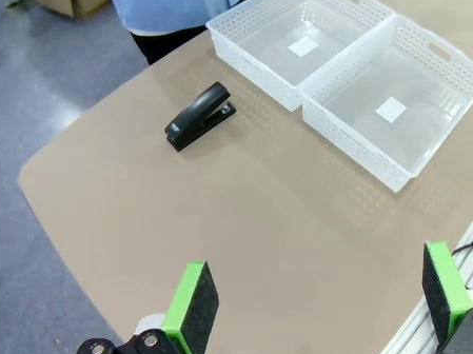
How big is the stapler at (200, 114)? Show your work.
Actual size: about 11.7 cm
Edge pixels: (166, 139), (229, 94)
Size in the image = sqrt((229 - 166)^2 + (139 - 94)^2) = 77 px
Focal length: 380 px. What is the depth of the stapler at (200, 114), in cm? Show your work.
Distance = focal length * actual size / size in the image = 380 * 11.7 / 77 = 57.7 cm
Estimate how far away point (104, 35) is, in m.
2.003
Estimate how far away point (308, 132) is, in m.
0.613
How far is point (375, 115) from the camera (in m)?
0.638
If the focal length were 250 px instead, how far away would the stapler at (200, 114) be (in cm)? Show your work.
Distance = focal length * actual size / size in the image = 250 * 11.7 / 77 = 38.0 cm
